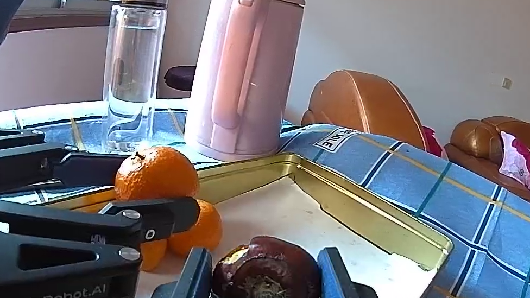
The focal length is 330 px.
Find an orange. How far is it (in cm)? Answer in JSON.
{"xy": [153, 172], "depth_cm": 15.8}
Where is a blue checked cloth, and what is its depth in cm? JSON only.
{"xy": [518, 277], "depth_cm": 26.0}
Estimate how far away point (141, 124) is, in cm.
36.4
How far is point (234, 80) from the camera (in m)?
0.339
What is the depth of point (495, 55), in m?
2.110
